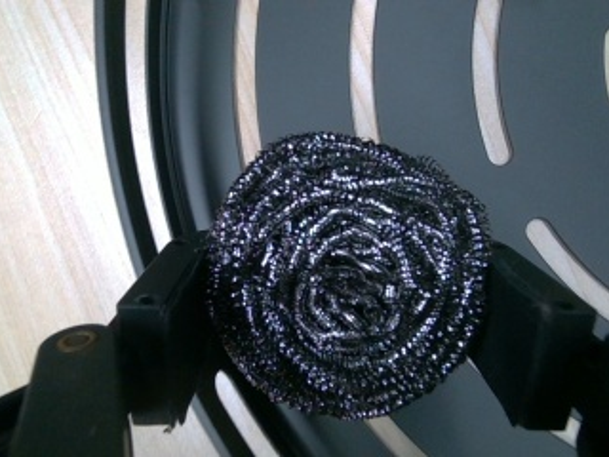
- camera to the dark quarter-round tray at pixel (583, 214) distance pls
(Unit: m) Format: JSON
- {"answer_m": 0.133}
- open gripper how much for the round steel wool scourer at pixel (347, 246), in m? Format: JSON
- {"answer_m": 0.048}
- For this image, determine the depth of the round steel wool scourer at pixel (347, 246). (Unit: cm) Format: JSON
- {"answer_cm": 6.5}
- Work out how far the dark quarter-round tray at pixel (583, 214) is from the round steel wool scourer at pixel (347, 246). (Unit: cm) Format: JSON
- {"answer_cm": 11.0}
